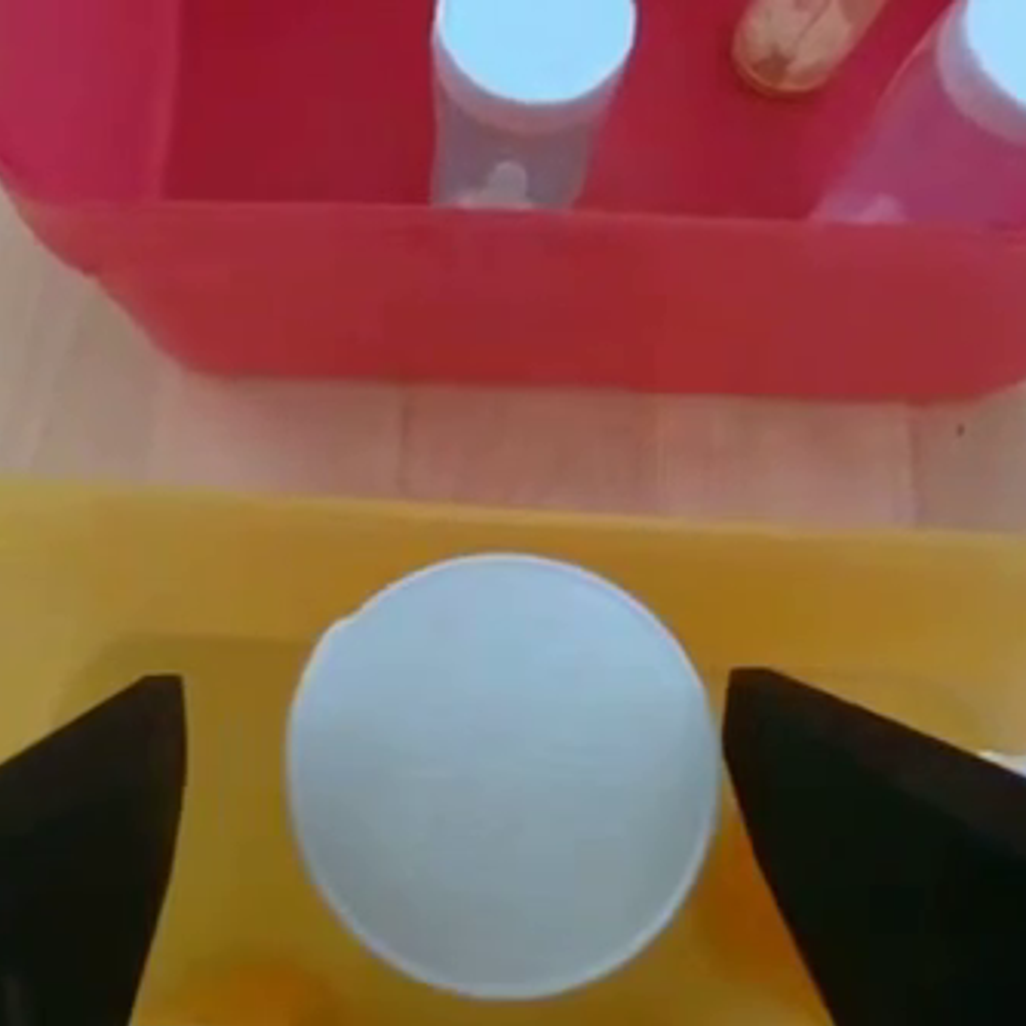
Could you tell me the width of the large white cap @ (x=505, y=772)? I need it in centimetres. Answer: 4.5 cm
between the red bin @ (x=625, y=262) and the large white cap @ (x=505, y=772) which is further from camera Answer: The red bin
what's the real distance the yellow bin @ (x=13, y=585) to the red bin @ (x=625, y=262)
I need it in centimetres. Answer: 9.2 cm
